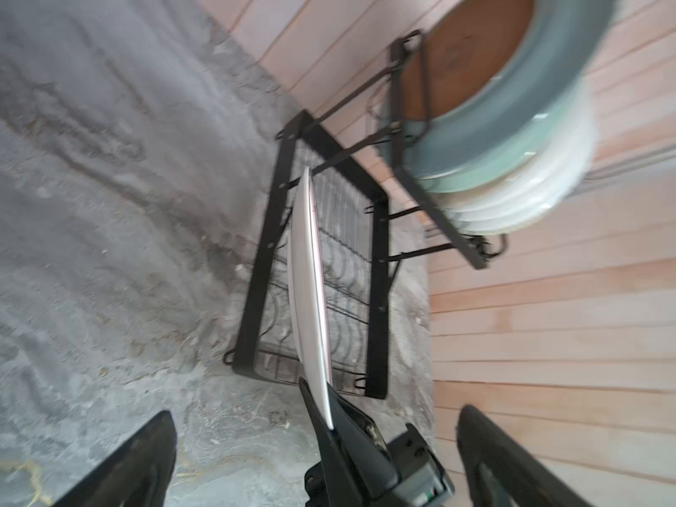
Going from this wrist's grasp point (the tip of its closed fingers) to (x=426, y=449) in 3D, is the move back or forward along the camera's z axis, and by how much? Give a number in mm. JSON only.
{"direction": "forward", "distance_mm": 100}

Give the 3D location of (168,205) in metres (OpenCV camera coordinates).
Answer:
(-0.213, -0.055, 0.341)

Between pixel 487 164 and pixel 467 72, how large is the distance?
81 mm

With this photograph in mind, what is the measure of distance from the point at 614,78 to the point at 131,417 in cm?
90.6

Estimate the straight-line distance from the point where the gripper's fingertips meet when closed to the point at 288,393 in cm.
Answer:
36.0

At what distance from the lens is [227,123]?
17.29 inches

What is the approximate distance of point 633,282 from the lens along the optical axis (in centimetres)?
66.7

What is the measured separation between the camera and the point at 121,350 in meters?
0.27

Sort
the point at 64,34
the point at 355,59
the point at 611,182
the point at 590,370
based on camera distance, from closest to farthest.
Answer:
the point at 64,34 → the point at 355,59 → the point at 590,370 → the point at 611,182

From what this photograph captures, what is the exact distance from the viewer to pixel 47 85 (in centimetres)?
27.4

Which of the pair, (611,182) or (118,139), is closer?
(118,139)

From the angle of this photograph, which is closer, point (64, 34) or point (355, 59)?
point (64, 34)

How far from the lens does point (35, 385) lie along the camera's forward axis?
0.22 meters

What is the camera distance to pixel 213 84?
43.7 cm

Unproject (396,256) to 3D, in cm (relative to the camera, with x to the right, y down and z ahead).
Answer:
(11.2, 0.8, 57.8)

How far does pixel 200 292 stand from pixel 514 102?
0.37 metres

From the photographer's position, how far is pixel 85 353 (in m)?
0.25

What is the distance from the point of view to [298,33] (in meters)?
0.52

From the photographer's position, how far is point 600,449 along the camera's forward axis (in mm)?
605

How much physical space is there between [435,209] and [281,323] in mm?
266

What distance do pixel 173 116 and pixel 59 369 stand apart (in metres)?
0.31

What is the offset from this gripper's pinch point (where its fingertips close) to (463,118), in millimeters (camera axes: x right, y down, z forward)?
(119, -165, 175)

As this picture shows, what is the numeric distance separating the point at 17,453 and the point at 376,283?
1.717 ft

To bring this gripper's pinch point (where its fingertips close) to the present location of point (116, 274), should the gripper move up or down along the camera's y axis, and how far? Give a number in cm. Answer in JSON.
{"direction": "up", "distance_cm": 3.2}

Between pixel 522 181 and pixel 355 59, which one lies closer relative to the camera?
pixel 522 181

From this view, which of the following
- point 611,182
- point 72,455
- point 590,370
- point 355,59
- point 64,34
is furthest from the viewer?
point 611,182

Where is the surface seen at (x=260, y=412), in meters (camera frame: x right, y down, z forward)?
(-0.108, 0.204, 0.374)
